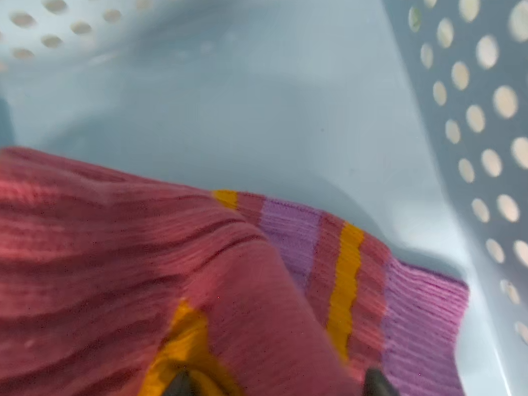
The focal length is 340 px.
(1) How far ahead of the fingertips is the blue basket at (x=369, y=58), measured along the gripper's pointing direction? I need it in centimetres. Reply in plain English.
Solution: Moving straight along its axis, the tool tip reaches the level of the blue basket at (x=369, y=58) after 10.4 cm.
(2) Sideways, where's the blue basket at (x=369, y=58) compared to the fingertips? I need it in centimetres. Reply in plain English.
Solution: The TCP must translate sideways to align with the blue basket at (x=369, y=58), by 4.6 cm right.
(3) I want to point straight at the blue basket at (x=369, y=58). In my camera view, up or down? Reply in plain English.
Solution: In the gripper's camera frame, the direction toward the blue basket at (x=369, y=58) is up.
